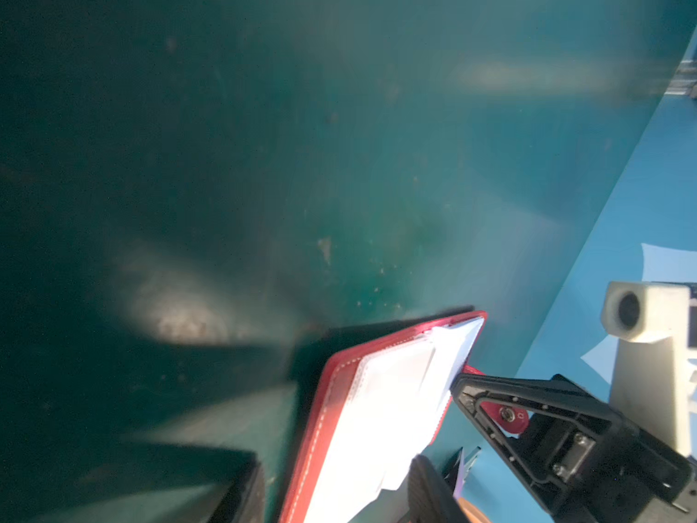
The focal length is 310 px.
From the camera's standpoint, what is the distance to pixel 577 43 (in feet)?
0.499

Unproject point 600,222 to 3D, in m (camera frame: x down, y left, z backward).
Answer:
(-0.060, -0.432, -0.557)

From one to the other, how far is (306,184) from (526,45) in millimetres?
102

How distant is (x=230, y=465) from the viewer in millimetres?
82

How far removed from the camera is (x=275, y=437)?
0.093 meters

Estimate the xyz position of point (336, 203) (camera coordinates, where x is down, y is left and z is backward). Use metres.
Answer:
(-0.013, 0.003, -0.076)

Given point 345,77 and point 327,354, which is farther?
point 327,354

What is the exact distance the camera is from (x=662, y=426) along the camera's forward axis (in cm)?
16.2

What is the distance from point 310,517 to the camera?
0.378 ft

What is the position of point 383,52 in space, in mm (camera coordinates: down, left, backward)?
(-41, -7, -69)

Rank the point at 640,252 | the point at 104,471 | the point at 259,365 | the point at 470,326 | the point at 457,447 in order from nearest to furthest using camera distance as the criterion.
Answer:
the point at 104,471 → the point at 259,365 → the point at 470,326 → the point at 457,447 → the point at 640,252

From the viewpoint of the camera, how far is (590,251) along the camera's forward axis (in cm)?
55.9

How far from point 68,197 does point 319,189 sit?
1.72 inches

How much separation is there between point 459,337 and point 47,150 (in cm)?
17.9

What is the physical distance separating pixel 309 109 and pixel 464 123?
6.4 cm

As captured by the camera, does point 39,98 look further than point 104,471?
No

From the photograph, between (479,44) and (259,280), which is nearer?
(259,280)

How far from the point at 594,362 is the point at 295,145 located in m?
0.666

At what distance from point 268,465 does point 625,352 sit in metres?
0.209

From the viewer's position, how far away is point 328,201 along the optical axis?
0.242ft

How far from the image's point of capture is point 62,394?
46 mm

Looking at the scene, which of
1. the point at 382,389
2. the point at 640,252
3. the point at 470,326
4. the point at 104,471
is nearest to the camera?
the point at 104,471

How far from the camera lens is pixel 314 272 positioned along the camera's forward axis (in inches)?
3.12
